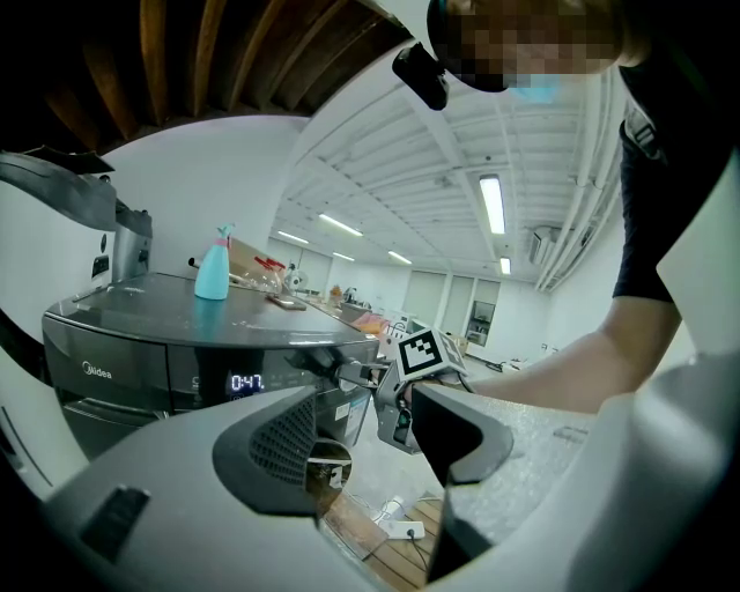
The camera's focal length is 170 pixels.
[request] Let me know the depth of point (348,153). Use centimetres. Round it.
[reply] 191
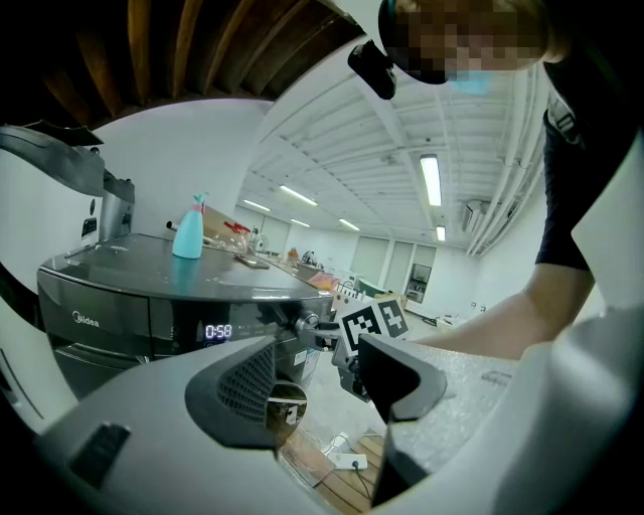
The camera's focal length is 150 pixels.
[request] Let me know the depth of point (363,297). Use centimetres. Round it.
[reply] 294
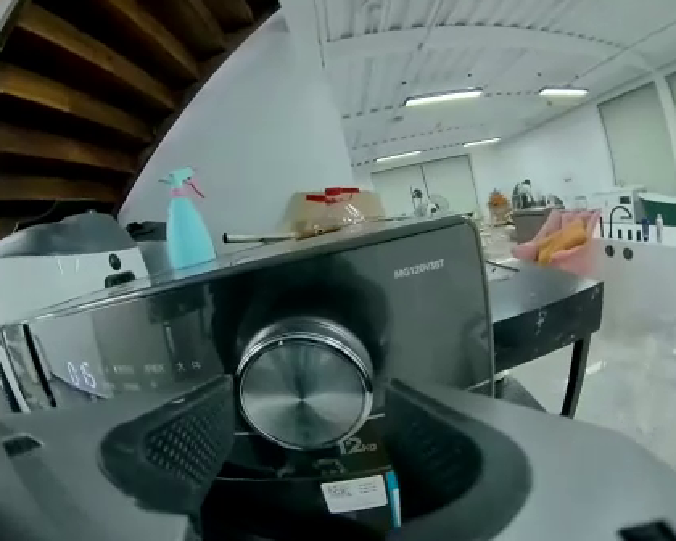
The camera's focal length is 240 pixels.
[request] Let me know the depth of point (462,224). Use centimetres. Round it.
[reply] 12
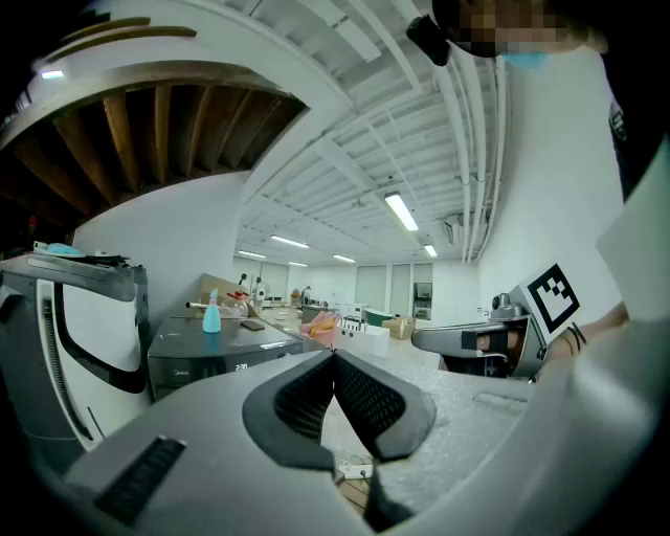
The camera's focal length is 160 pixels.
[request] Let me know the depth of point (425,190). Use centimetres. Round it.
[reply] 206
